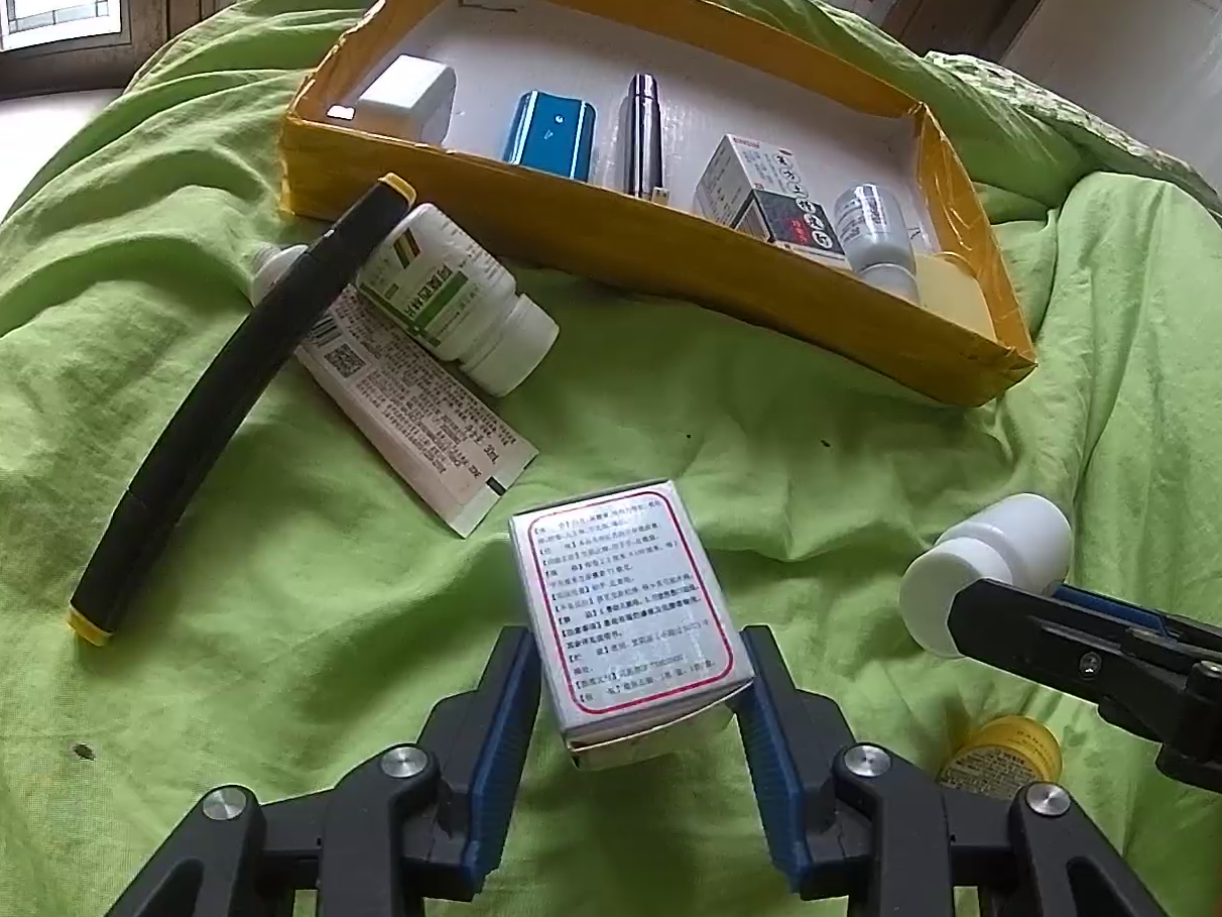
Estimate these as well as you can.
After rotating the photo 90 degrees counterclockwise, is the yellow jar lower or higher than the flat tube?
[1] higher [2] lower
Answer: 1
Does the flat tube sit sideways between the yellow jar and the image's right edge?
[1] yes [2] no
Answer: 2
Would a gripper entering from the right border of the photo reach the bottle at [988, 564] sooner than one entering from the left border?
[1] yes [2] no
Answer: 1
Suppose a sheet of paper hides the photo's left half. Would most of the bottle at [988, 564] be hidden?
[1] no [2] yes
Answer: 1
